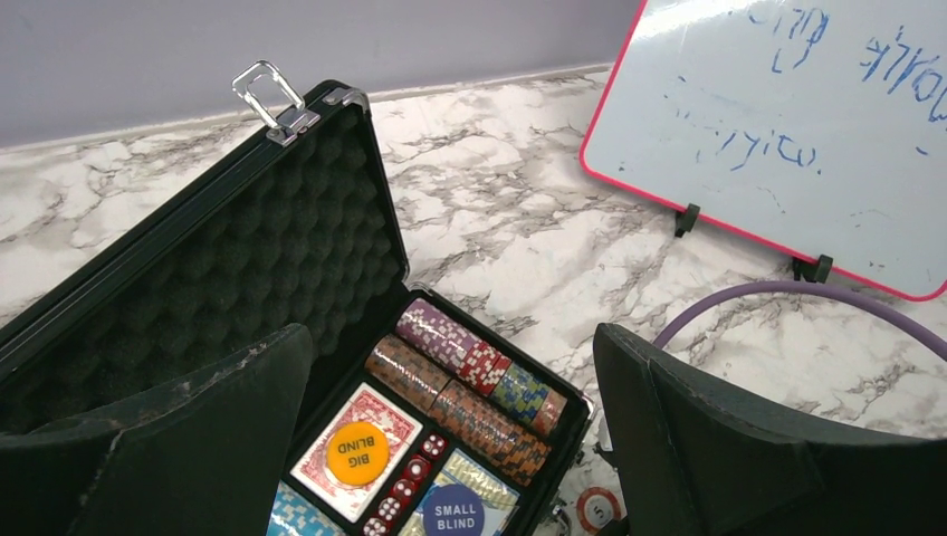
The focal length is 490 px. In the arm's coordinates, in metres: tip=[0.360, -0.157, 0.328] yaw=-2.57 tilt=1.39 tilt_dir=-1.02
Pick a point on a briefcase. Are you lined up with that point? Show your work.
Briefcase: at (442, 424)
Spot straight below the gripper: (415, 465)
Error right in the picture ≈ 0.021 m
Error up in the picture ≈ 0.031 m
Picture right, in the arm's axes = (cos(yaw), sin(yaw)) = (cos(-2.57), sin(-2.57)) = (-0.841, -0.541)
Picture up, in the arm's axes = (-sin(yaw), cos(yaw)) = (0.541, -0.841)
Move = error right × picture right + error up × picture up = 0.021 × (-0.841, -0.541) + 0.031 × (0.541, -0.841) = (-0.001, -0.037) m
New position = tip + move = (0.360, -0.157) + (-0.001, -0.037) = (0.359, -0.194) m
Distance to move = √((-0.001)² + (-0.037)²) = 0.037 m
Lined up (within 0.02 m)? 0.037 ≥ 0.02, so no
